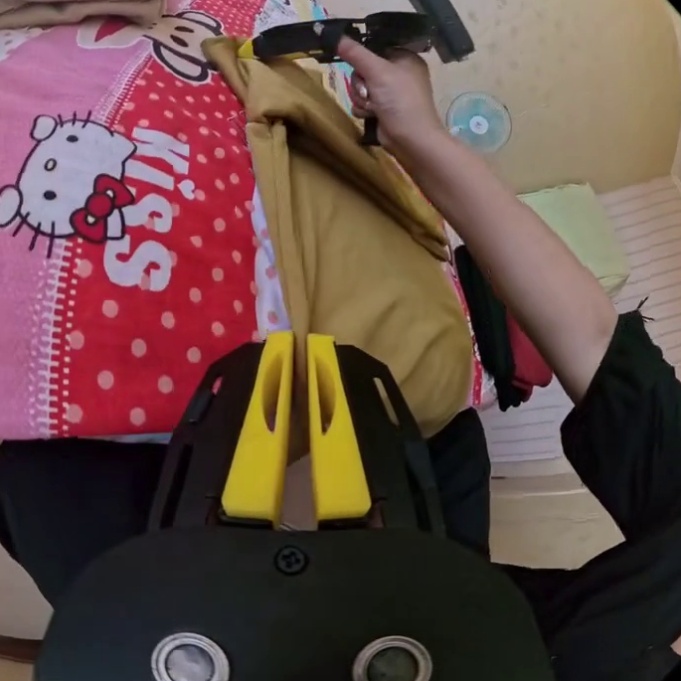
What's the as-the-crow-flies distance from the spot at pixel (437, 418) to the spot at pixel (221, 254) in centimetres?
40.0 centimetres or so.
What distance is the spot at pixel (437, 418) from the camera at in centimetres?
Roughly 42.9 centimetres.
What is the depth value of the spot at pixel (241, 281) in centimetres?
16.0 centimetres, roughly.
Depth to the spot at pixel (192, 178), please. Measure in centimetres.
13.9 centimetres.
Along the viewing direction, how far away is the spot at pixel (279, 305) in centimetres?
I'd say 18.3 centimetres.
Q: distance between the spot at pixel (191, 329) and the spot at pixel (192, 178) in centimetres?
Looks like 9.5 centimetres.
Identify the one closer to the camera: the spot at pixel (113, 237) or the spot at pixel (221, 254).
The spot at pixel (113, 237) sits closer.
